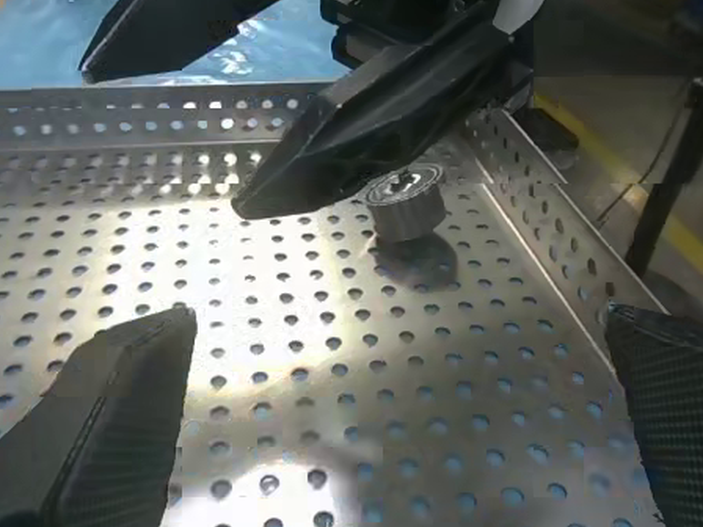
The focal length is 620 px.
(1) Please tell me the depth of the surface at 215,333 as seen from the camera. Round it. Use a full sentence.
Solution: In this image, the depth of the surface at 215,333 is roughly 24 cm.
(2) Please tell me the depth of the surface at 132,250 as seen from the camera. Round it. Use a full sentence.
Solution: In this image, the depth of the surface at 132,250 is roughly 28 cm.
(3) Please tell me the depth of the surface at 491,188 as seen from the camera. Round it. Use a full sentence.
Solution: In this image, the depth of the surface at 491,188 is roughly 34 cm.
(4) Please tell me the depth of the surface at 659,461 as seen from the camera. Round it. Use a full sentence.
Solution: In this image, the depth of the surface at 659,461 is roughly 9 cm.
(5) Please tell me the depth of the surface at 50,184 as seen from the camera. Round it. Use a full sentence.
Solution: In this image, the depth of the surface at 50,184 is roughly 33 cm.
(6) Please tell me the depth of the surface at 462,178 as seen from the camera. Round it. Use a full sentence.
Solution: In this image, the depth of the surface at 462,178 is roughly 35 cm.
